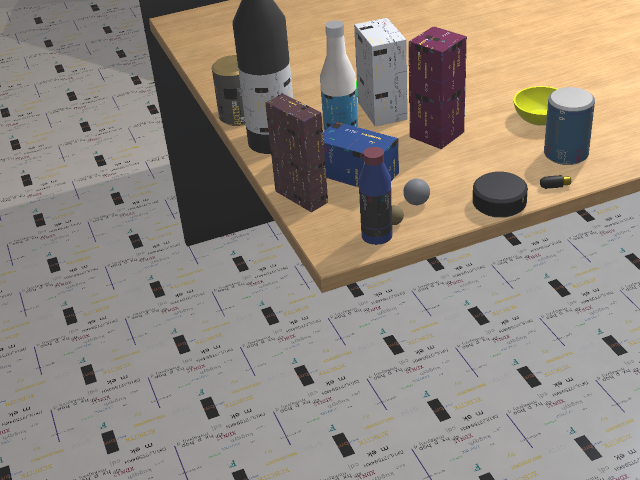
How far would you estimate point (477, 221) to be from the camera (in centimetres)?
154.7

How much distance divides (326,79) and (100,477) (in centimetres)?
95.1

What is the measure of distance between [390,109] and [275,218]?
0.321m

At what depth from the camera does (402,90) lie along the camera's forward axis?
1761 millimetres

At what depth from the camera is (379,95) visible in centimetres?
175.3

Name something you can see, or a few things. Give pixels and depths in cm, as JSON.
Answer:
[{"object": "plug", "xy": [555, 181], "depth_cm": 159.0}, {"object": "box", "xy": [350, 150], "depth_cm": 160.3}]

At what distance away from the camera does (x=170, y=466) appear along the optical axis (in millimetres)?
2026

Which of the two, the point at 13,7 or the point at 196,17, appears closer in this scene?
the point at 196,17

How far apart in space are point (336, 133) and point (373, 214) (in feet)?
0.723

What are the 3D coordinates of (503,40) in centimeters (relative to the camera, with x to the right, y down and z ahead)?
(37.3, -40.6, 202.0)

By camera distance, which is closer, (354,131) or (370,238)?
(370,238)

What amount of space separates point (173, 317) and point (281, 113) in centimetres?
98.8

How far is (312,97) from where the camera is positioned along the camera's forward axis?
1.888m

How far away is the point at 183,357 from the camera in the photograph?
7.469 feet

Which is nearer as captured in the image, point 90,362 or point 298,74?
point 298,74

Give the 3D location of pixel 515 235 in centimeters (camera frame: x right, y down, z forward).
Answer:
(50.2, -1.2, 255.1)

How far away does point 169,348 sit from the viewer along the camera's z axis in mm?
2303

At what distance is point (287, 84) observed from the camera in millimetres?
1681
